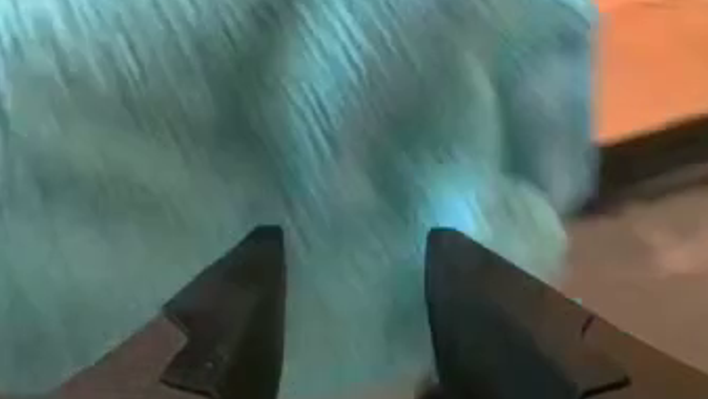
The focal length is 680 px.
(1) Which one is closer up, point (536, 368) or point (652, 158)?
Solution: point (536, 368)
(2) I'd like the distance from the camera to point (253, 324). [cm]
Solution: It's about 7.5 cm away.
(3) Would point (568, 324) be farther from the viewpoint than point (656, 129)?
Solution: No
